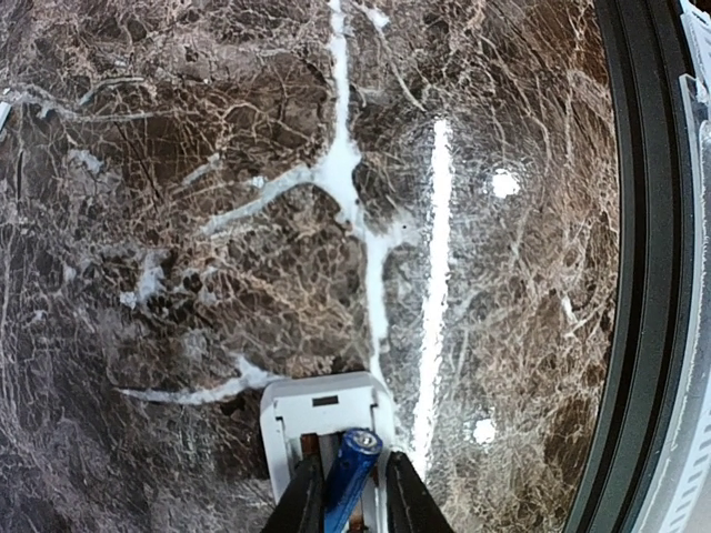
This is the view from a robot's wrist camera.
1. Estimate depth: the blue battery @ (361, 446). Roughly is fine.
Roughly 0.09 metres.
